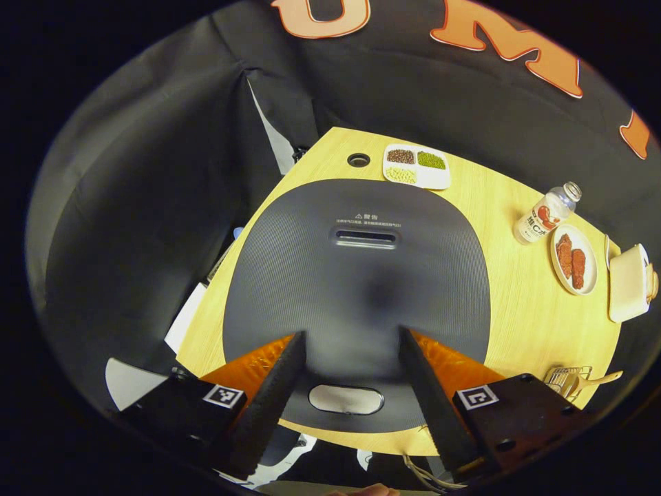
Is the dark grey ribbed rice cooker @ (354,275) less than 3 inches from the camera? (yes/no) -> No.
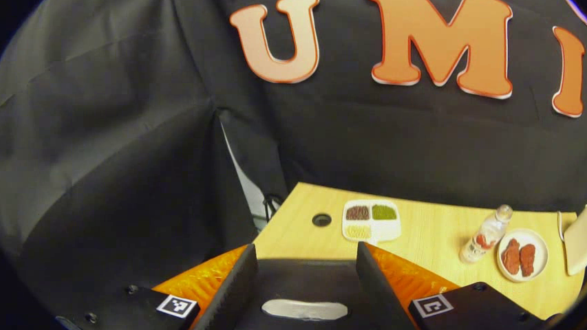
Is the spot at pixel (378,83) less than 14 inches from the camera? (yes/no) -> No.
